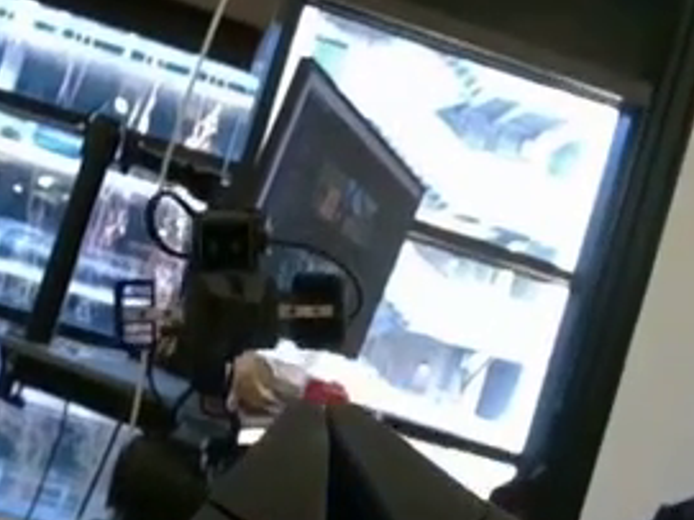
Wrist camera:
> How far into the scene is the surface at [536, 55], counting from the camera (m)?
3.28 m
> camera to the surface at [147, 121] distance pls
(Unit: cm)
314 cm
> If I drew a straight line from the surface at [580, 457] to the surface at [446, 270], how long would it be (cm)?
256 cm
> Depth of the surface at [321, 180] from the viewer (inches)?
47 in
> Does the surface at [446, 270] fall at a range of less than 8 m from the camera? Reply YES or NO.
YES
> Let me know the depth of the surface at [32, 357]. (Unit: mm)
1226 mm
